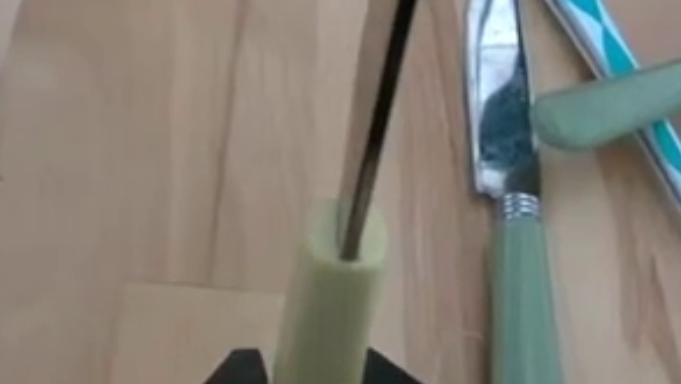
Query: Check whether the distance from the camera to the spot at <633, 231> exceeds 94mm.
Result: Yes.
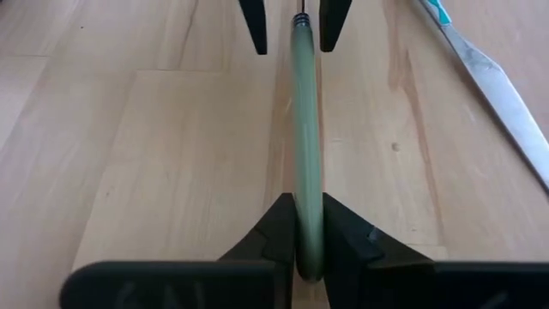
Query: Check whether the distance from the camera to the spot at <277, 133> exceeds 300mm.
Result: No.
